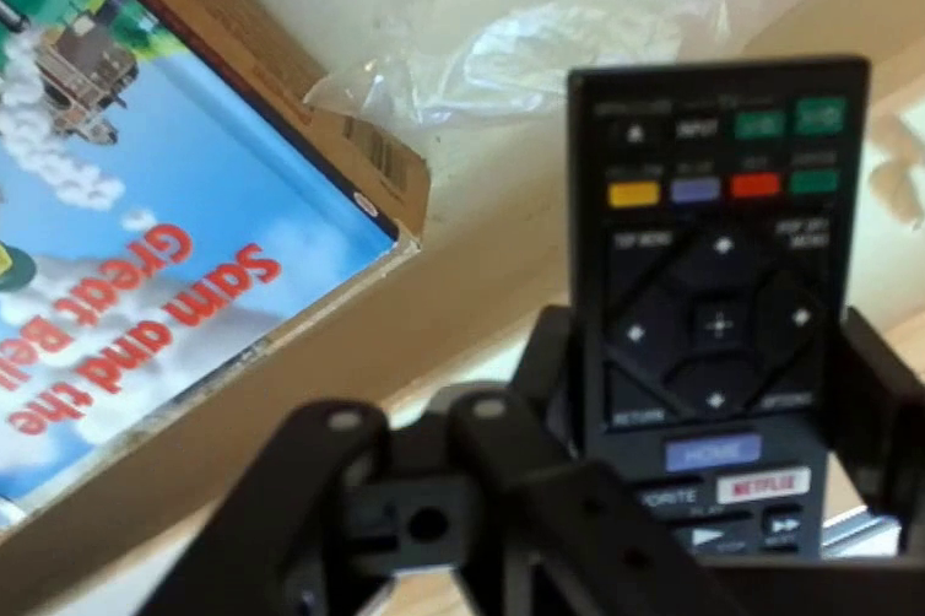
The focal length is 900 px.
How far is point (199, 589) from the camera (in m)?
0.089
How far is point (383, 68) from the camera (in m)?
0.256
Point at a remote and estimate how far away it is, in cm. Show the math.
Position in the image: (712, 145)
Edge pixels: (574, 306), (844, 306)
Size in pixels = 844 − 574 = 270 px
Real size ≈ 4.4 cm
Depth = focal length × real size ÷ size in pixels = 900 × 4.4 ÷ 270 = 14.7 cm
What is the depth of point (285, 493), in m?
0.103
